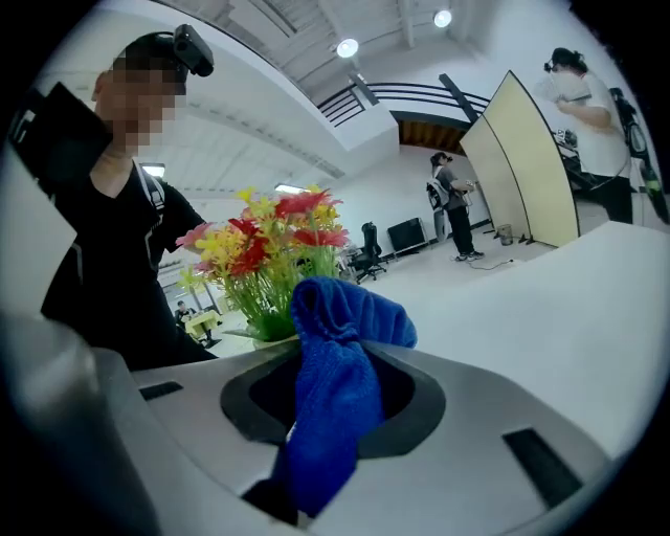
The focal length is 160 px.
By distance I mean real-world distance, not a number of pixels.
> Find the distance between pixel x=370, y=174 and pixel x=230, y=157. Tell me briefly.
About 323 cm.
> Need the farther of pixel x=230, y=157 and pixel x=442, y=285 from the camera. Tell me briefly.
Looks like pixel x=230, y=157.
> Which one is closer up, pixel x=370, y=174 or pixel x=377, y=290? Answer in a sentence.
Pixel x=377, y=290 is the nearer one.
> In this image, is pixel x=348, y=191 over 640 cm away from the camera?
nope
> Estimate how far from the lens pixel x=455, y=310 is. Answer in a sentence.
That's 120 cm.
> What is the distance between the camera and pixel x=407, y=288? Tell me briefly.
Somewhere near 206 cm.
